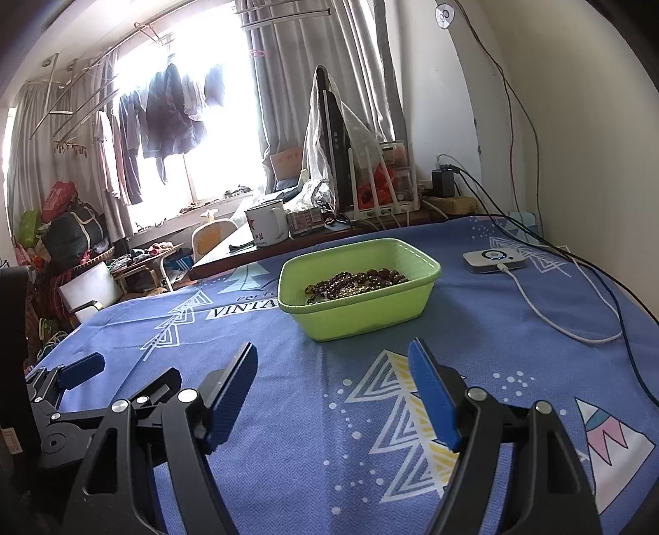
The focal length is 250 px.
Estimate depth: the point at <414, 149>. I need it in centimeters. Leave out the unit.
75.6

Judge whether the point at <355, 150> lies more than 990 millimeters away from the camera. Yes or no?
no

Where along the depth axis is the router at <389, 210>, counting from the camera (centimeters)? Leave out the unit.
55.7

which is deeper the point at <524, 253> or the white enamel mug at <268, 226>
white enamel mug at <268, 226>

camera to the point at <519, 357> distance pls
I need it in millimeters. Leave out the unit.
170

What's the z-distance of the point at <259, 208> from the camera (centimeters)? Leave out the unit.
50.2

